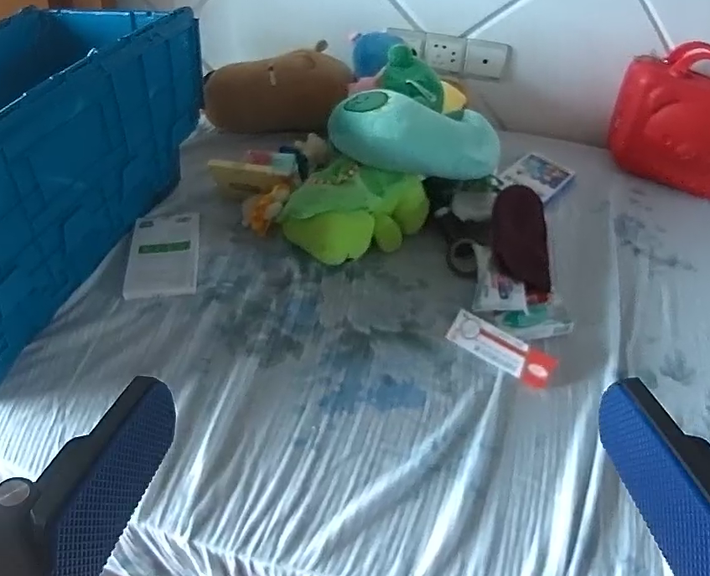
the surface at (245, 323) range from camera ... 26 inches
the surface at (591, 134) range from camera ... 40 inches
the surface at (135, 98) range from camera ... 24 inches
